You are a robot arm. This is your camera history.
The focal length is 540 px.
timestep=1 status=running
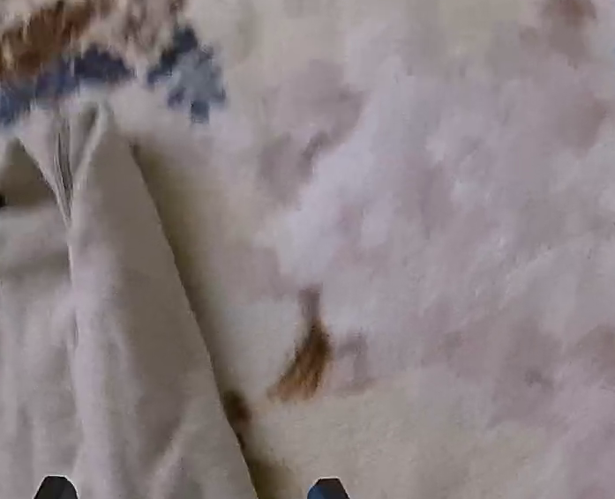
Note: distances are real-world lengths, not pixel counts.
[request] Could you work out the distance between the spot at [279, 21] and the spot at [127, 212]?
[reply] 8.9 cm
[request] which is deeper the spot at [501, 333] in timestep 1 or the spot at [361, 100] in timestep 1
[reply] the spot at [361, 100] in timestep 1
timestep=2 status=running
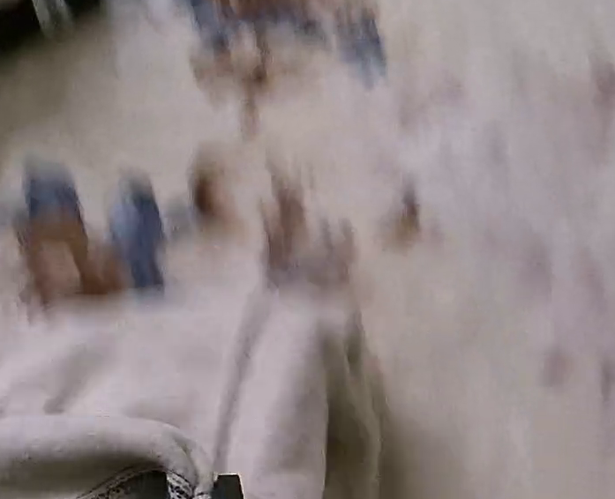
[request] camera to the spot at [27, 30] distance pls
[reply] 36.9 cm
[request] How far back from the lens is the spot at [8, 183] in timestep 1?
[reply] 18.9 cm
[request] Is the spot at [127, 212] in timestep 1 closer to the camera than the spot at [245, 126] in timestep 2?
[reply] yes
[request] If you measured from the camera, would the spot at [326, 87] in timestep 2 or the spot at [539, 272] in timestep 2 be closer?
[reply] the spot at [539, 272] in timestep 2
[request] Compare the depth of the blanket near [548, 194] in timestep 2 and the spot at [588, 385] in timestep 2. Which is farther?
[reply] the blanket near [548, 194] in timestep 2
